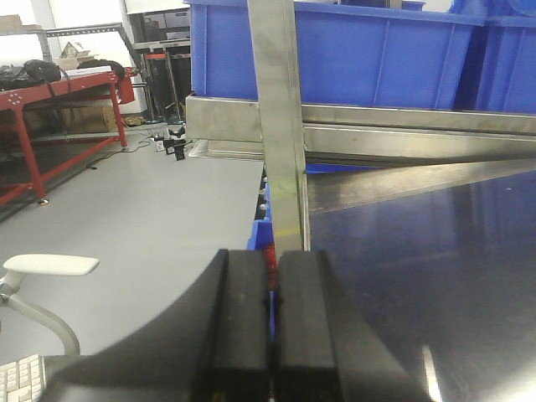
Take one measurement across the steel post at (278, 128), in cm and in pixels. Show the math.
True size ≈ 6.0 cm
Edge pixels: (262, 130), (302, 126)
Size in the image = sqrt((302 - 262)^2 + (130 - 126)^2) = 40 px
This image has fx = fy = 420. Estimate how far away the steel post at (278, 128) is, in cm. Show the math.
Distance from the camera = focal length * true size / size in the image = 420 * 6.0 / 40 = 63.0 cm
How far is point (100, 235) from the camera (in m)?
2.102
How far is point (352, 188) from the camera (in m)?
0.575
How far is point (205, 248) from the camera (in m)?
1.963
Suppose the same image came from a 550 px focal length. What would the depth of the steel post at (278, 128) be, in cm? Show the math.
Distance from the camera = focal length * true size / size in the image = 550 * 6.0 / 40 = 82.5 cm
